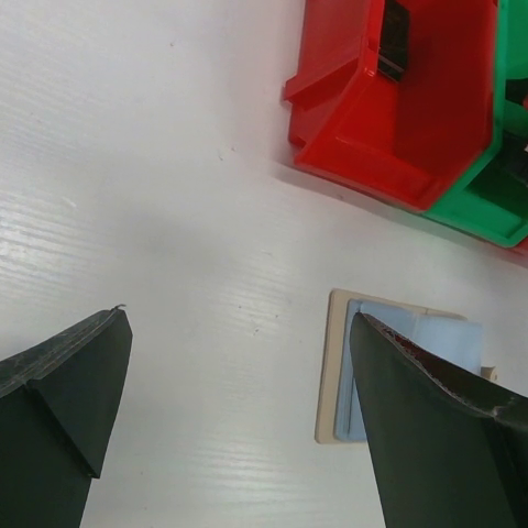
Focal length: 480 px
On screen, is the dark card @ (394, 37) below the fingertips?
No
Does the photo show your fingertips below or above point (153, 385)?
Above
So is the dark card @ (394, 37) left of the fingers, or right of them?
Right
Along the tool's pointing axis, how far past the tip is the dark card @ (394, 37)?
Around 289 millimeters
